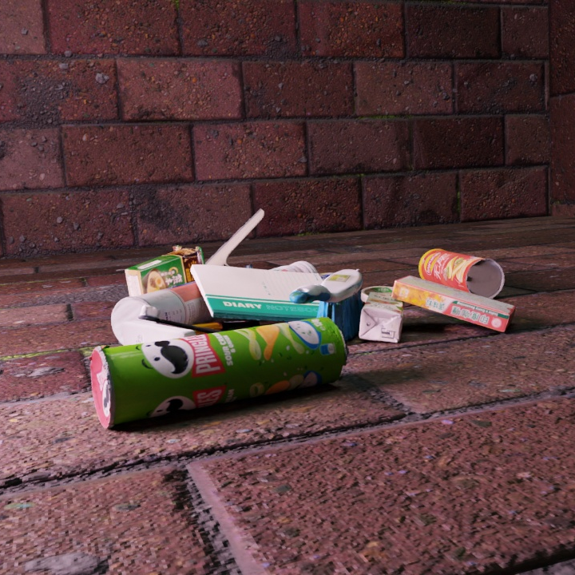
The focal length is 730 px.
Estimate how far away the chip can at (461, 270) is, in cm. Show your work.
Opposite edges: (420, 258), (504, 282)
True size parallel to the image plane ≈ 15.5 cm
Size in pixels = √((504 − 420)² + (282 − 258)²) = 87 px
Depth = focal length × true size ÷ size in pixels = 730 × 15.5 ÷ 87 = 130.1 cm
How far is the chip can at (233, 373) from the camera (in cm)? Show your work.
Opposite edges: (90, 387), (346, 353)
True size parallel to the image plane ≈ 24.4 cm
Size in pixels = √((346 − 90)² + (387 − 353)²) = 258 px
Depth = focal length × true size ÷ size in pixels = 730 × 24.4 ÷ 258 = 69.0 cm
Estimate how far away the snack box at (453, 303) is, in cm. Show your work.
Opposite edges: (393, 284), (509, 319)
True size parallel to the image plane ≈ 16.3 cm
Size in pixels = √((509 − 393)² + (319 − 284)²) = 121 px
Depth = focal length × true size ÷ size in pixels = 730 × 16.3 ÷ 121 = 98.3 cm
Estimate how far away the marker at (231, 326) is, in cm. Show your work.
Opposite edges: (199, 328), (260, 322)
True size parallel to the image plane ≈ 8.8 cm
Size in pixels = √((260 − 199)² + (328 − 322)²) = 61 px
Depth = focal length × true size ÷ size in pixels = 730 × 8.8 ÷ 61 = 105.3 cm
